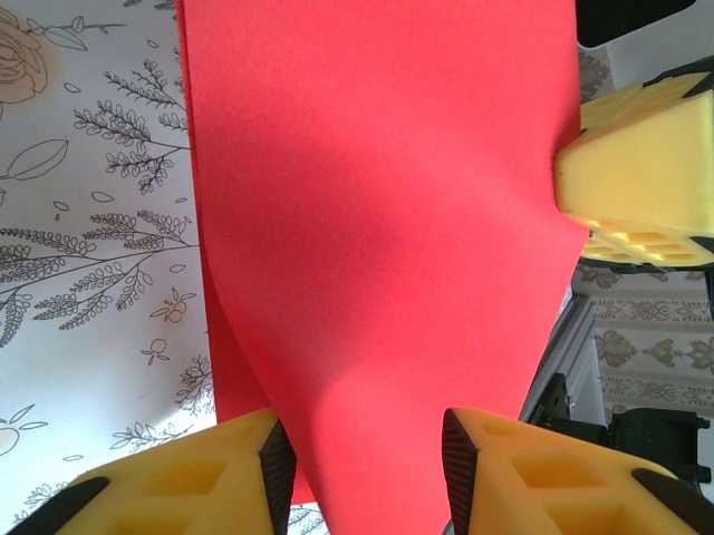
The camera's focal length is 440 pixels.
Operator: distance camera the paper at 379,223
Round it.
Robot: In this image, the depth of the paper at 379,223 is roughly 3 inches.
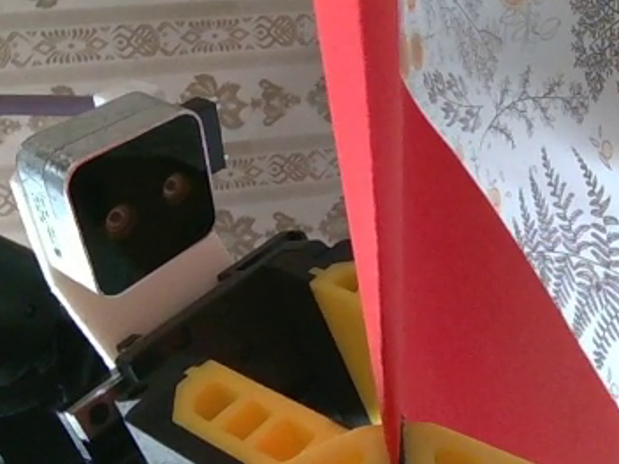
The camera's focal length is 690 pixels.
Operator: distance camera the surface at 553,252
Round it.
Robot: In this image, the depth of the surface at 553,252 is roughly 13 inches.
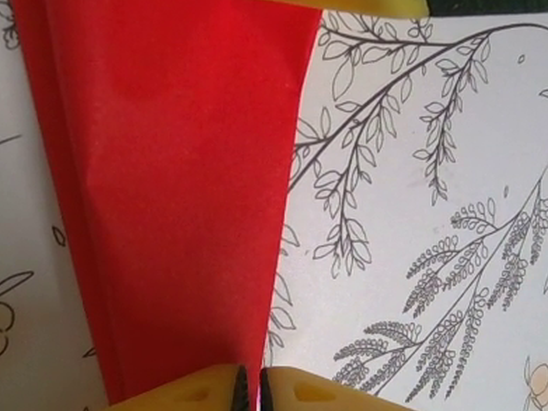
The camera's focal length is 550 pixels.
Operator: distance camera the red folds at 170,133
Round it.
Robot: In this image, the depth of the red folds at 170,133 is roughly 3 inches.
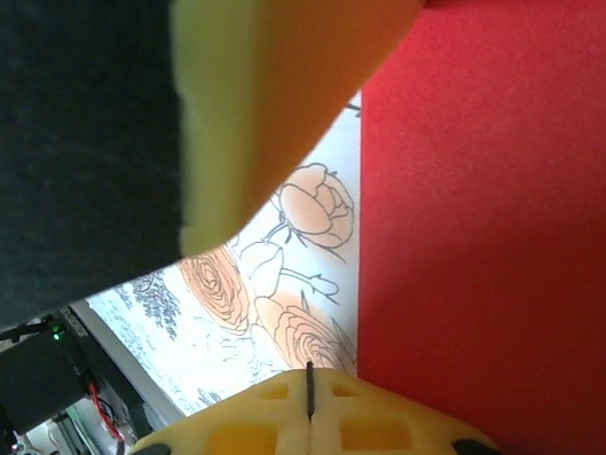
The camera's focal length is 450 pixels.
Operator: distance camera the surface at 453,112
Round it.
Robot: In this image, the depth of the surface at 453,112 is roughly 2 inches.
